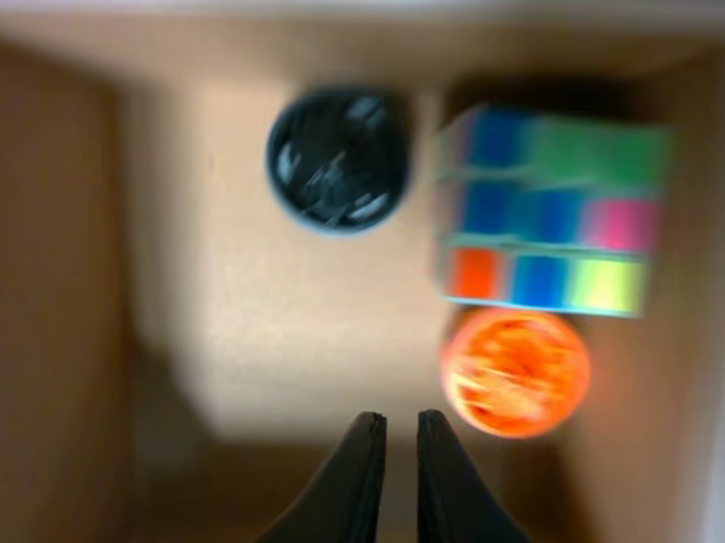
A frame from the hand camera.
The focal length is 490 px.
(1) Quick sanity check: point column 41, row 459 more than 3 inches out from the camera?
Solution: yes
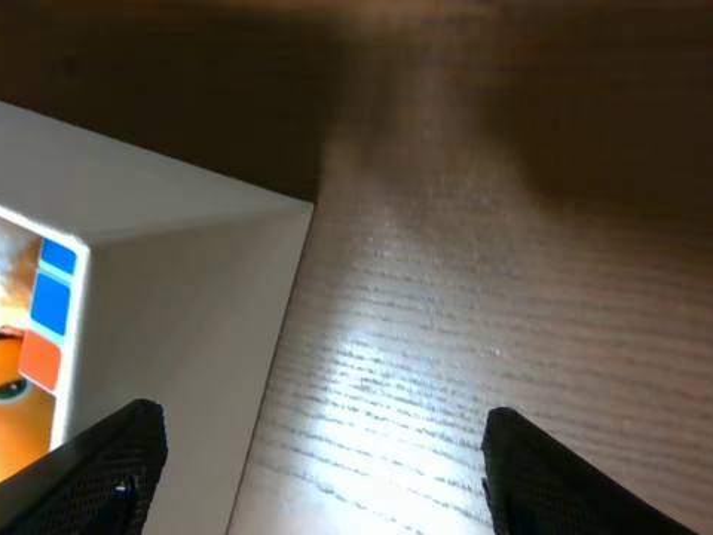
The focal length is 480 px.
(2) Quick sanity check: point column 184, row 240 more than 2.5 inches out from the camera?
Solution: yes
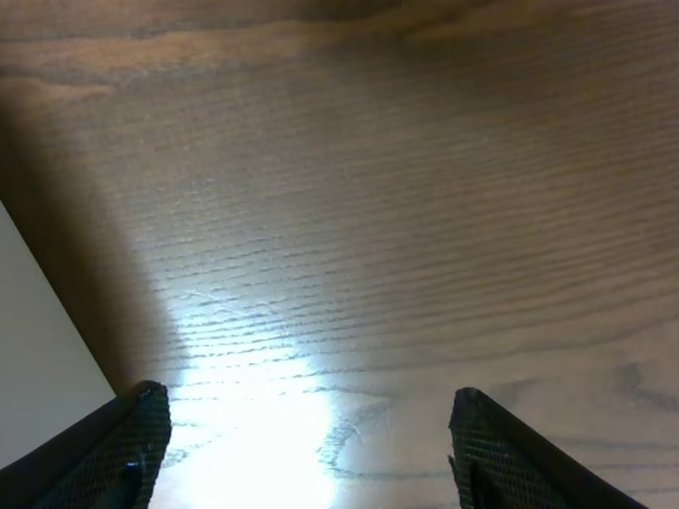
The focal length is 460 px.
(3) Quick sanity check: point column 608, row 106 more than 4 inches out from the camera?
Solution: yes
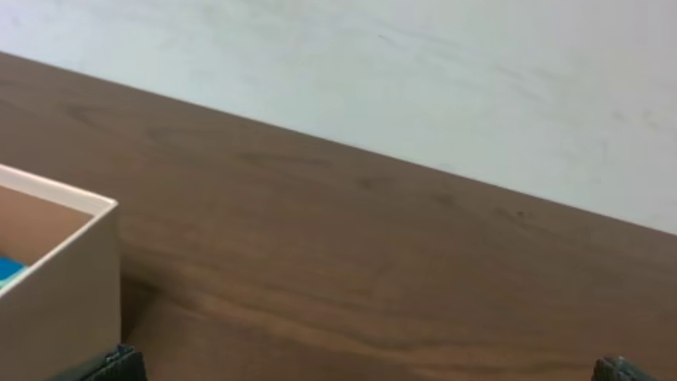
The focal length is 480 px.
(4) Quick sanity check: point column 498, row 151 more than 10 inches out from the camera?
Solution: yes
